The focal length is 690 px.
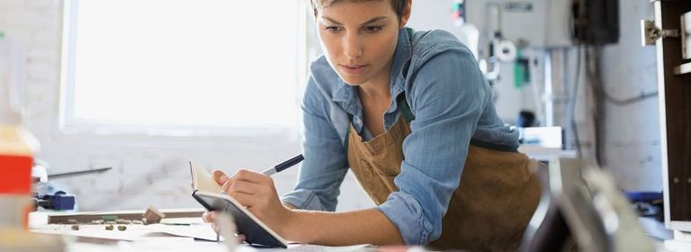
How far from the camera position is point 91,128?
2746mm

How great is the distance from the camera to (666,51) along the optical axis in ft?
4.87

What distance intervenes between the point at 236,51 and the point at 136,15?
43 cm

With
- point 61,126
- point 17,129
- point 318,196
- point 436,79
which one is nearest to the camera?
point 17,129

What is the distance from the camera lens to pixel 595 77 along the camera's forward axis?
3.09m

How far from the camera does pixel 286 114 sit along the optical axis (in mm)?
3018

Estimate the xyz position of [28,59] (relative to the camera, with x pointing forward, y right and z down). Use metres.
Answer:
(2.58, -1.19, -0.25)

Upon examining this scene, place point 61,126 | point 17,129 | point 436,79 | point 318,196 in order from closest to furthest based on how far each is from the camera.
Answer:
point 17,129
point 436,79
point 318,196
point 61,126

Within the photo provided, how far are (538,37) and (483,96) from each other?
1.63 metres

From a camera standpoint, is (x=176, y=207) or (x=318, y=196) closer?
(x=318, y=196)

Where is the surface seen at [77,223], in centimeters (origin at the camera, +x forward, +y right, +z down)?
(121, -47, 17)

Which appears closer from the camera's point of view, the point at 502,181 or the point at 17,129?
the point at 17,129

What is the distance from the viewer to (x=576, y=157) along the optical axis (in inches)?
18.0

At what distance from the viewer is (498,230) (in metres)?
1.16

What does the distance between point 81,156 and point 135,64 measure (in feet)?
1.52

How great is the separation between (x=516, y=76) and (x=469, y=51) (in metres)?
1.98

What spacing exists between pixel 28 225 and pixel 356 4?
23.9 inches

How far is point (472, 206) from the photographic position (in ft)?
3.79

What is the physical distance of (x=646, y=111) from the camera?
2807mm

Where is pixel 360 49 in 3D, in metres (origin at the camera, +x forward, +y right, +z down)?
(1.07, 0.02, -0.12)

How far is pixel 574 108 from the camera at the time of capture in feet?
10.1

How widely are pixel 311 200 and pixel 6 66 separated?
2.53 ft

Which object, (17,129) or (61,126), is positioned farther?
(61,126)
